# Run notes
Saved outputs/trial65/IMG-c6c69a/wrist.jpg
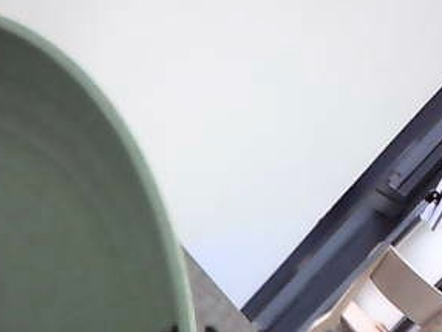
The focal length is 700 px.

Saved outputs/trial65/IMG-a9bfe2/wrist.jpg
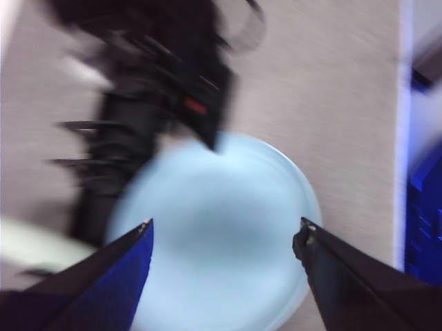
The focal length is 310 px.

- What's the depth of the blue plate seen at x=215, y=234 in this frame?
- 13.0 inches.
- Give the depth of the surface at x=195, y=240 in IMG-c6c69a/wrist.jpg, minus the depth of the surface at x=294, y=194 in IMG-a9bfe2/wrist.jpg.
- 35.6 inches.
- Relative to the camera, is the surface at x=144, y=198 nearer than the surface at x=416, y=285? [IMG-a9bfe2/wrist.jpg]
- Nope.
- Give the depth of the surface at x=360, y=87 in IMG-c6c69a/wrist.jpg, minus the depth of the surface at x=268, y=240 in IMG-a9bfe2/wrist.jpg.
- 37.5 inches.
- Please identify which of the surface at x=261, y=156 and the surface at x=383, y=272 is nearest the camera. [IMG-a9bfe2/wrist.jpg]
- The surface at x=383, y=272.
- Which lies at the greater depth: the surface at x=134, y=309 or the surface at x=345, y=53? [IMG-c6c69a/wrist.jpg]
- The surface at x=345, y=53.
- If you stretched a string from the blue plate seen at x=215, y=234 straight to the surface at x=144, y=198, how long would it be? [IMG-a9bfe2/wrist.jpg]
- 4.3 inches.
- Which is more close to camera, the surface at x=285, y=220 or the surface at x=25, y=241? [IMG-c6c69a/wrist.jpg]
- The surface at x=25, y=241.
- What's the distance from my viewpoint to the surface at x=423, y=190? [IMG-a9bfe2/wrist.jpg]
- 32.7 inches.
